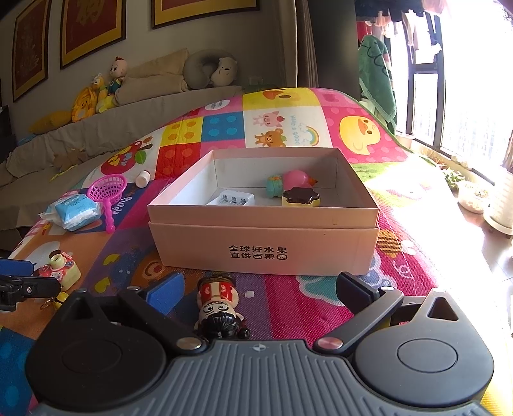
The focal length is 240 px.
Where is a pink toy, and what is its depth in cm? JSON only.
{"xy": [297, 179], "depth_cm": 33.1}
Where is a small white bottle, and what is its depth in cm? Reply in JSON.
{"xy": [143, 179], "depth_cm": 42.9}
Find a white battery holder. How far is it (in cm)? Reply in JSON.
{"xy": [232, 198], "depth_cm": 32.8}
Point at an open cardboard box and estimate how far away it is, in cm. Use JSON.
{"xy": [263, 246], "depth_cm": 19.8}
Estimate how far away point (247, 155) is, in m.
0.362
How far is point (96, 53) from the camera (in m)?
1.134
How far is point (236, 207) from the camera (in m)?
0.186
